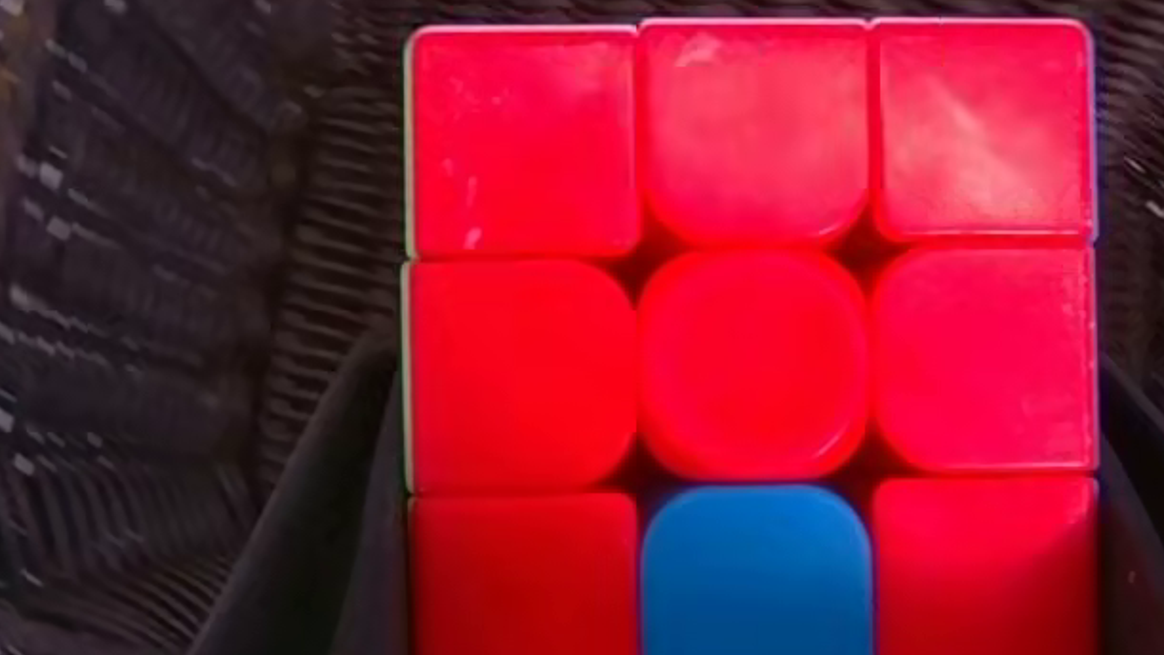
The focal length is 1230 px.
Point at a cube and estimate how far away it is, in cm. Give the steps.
Pixel: (753, 141)
Opposite edges: (641, 136), (873, 136)
Span in the image = 873 - 641 = 232 px
Actual span: about 2.0 cm
Depth = focal length * actual span / span in the image = 1230 * 2.0 / 232 = 10.6 cm
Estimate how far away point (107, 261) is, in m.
0.254
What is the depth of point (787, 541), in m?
0.105
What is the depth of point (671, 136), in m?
0.106
